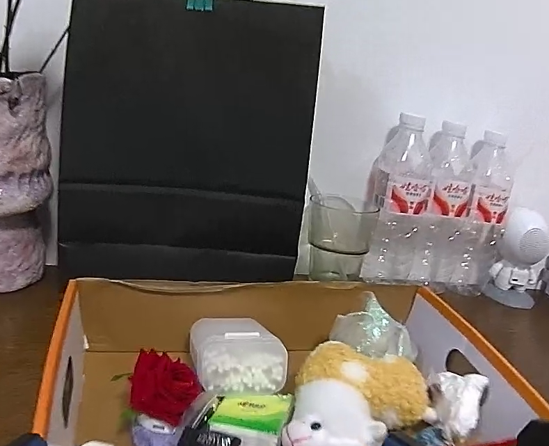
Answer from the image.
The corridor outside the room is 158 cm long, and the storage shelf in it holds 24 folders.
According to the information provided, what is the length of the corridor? The corridor is 158 cm long.
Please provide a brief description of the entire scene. An open box with orange edges stands on a dark wooden surface and contains assorted items, including a red rose, a plush toy and a translucent plastic case. Behind it are a black bag, a drinking glass, several clear plastic bottles and a small white figure-like device. A textured vase stands at the left, against a pale wall.
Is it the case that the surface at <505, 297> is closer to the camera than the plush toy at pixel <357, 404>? no
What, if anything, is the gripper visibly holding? The gripper is not visibly holding anything.
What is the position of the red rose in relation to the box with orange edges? Inside the box.
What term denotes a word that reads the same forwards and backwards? Such a word is called a palindrome.
